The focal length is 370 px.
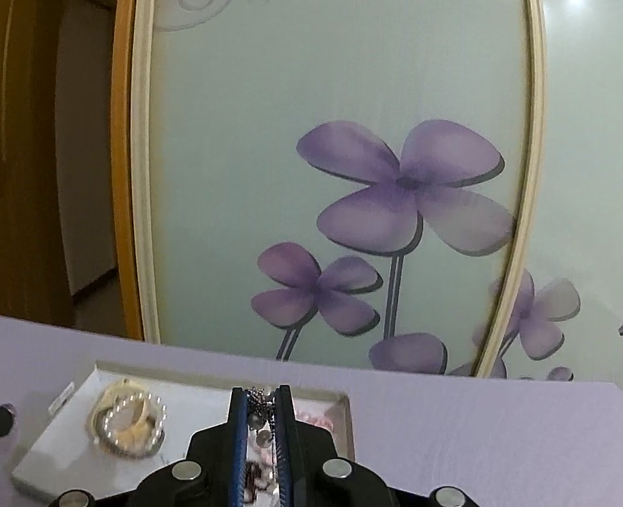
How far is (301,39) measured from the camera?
0.628 metres

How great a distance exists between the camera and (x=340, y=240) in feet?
2.450

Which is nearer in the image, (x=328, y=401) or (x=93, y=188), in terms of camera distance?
(x=328, y=401)

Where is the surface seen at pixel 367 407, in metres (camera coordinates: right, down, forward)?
(0.066, 0.169, 0.381)

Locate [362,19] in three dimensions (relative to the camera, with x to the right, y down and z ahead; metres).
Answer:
(0.114, -0.459, 0.610)

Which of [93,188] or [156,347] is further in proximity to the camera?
[93,188]

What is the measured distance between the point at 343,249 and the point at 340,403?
425mm

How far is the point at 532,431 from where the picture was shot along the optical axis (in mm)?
347

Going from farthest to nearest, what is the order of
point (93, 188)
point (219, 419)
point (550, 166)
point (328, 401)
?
1. point (93, 188)
2. point (550, 166)
3. point (328, 401)
4. point (219, 419)

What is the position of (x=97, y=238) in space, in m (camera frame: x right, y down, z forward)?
(-1.450, -0.144, 2.206)

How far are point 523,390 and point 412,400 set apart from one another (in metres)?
0.184

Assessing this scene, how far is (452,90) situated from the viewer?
2.113 feet

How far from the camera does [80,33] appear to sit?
5.364 ft

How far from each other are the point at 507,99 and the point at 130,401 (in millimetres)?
826

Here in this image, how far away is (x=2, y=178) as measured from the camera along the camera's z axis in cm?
115.6

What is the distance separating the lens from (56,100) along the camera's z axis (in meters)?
1.553

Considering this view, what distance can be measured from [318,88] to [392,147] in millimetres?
180

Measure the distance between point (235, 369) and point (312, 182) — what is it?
0.415 meters

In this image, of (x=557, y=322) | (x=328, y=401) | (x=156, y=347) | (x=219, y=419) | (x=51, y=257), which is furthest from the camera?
(x=51, y=257)

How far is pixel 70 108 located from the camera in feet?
5.597

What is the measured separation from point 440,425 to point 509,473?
101 mm

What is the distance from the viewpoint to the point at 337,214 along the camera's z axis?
0.731 m

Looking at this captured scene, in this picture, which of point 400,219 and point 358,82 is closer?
point 358,82
